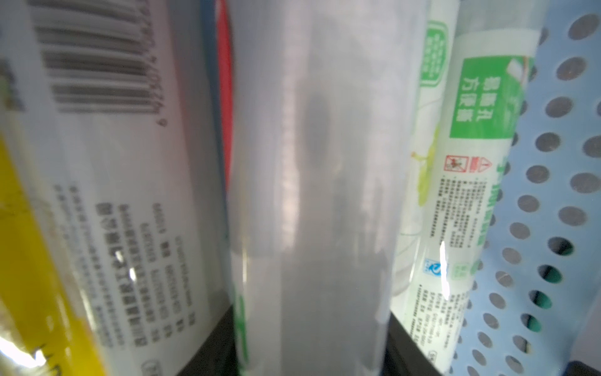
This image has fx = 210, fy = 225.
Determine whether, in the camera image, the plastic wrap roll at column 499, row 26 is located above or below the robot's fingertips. above
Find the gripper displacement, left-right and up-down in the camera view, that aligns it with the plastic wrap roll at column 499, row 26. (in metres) right by 0.078 m, up by 0.103 m
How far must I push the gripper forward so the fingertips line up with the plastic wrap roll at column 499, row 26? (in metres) 0.038 m
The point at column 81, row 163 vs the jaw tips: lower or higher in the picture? higher
